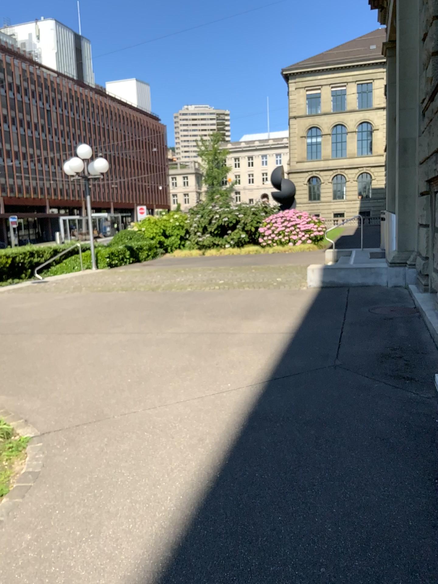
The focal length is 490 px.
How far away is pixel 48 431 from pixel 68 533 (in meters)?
1.23

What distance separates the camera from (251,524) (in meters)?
2.41

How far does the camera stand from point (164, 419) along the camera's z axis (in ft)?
12.1

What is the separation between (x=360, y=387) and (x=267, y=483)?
161cm

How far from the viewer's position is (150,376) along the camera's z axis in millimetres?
4613

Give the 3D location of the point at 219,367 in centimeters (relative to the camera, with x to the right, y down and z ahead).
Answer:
(1, 81, 483)

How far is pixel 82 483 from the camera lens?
285cm

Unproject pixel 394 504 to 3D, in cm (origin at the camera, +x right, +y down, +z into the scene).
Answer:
(91, 112, 251)

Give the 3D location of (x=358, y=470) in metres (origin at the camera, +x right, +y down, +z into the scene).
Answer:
(0.81, 1.07, 2.84)

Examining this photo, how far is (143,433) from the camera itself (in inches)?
136

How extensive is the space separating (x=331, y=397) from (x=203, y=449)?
1.25 meters

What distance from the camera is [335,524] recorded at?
7.77 feet

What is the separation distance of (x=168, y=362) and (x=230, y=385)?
0.90 meters

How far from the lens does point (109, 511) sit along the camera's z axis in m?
2.58

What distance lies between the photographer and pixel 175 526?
2430 mm

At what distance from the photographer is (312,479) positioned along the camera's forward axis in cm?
278
